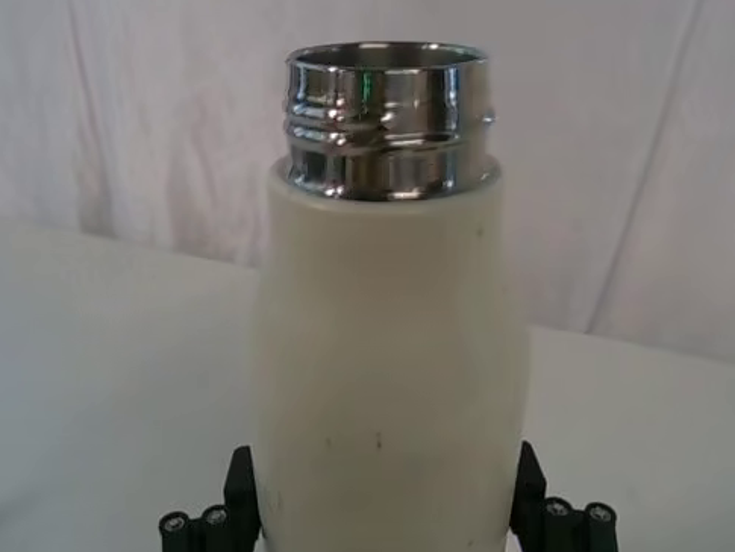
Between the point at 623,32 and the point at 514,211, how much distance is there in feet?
0.483

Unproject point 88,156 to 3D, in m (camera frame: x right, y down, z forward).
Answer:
(-0.308, -0.132, 0.651)

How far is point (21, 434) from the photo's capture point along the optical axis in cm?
34.7

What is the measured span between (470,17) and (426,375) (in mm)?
379

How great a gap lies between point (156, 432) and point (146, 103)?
0.372 m

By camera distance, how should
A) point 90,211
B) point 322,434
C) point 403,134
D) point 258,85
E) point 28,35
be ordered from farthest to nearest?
point 90,211 → point 28,35 → point 258,85 → point 322,434 → point 403,134

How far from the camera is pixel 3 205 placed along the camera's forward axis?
743 millimetres

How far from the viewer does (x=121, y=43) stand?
57.3 cm

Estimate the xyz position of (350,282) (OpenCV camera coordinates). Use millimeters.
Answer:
(-3, 1, 118)

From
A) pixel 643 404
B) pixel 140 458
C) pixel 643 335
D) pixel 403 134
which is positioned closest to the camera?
pixel 403 134

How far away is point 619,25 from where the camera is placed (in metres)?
0.398

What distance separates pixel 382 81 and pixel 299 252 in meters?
0.037

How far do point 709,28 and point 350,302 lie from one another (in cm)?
38.0

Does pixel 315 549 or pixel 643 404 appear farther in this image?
pixel 643 404

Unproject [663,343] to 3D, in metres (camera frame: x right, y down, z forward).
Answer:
(0.234, 0.054, 0.475)

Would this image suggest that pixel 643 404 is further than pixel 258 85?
No

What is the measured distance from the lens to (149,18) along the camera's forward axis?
1.802 ft

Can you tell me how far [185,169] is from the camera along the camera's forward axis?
0.604 metres

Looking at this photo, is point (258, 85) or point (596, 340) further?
point (258, 85)

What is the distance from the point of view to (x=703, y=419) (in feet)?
1.173

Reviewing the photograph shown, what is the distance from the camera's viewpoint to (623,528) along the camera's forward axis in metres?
0.287

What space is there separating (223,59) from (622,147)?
0.348m

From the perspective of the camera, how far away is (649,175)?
42.7cm
